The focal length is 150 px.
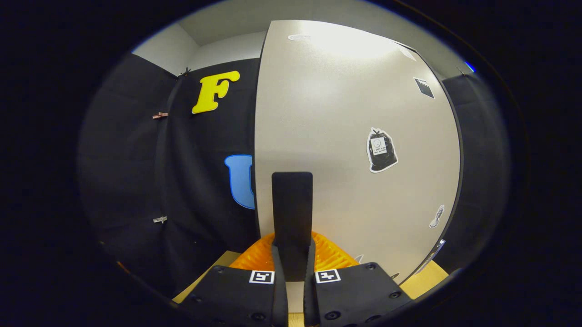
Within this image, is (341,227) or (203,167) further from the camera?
(203,167)

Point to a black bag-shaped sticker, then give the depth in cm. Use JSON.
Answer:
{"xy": [381, 151], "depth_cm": 15.8}

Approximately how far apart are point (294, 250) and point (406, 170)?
0.600 feet

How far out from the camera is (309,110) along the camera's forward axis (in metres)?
0.157

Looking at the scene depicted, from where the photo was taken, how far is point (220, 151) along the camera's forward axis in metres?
0.617

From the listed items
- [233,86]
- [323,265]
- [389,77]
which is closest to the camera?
[323,265]

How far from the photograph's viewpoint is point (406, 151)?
156mm

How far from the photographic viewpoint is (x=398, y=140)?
156mm

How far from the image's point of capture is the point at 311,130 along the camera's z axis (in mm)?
158

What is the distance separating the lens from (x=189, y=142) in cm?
61.3

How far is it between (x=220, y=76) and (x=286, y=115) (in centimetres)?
78.2

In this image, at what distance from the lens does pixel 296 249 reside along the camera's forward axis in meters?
0.107

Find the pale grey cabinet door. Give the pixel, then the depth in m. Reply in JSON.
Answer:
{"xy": [345, 136], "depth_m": 0.158}

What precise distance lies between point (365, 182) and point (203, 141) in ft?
2.393

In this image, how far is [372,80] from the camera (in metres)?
0.151

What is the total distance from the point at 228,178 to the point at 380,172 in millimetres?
621

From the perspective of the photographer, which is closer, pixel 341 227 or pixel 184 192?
pixel 341 227

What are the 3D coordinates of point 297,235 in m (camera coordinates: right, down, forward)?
(0.004, 0.066, 0.110)

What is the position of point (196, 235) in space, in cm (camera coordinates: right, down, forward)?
(-54.8, 44.8, 61.0)
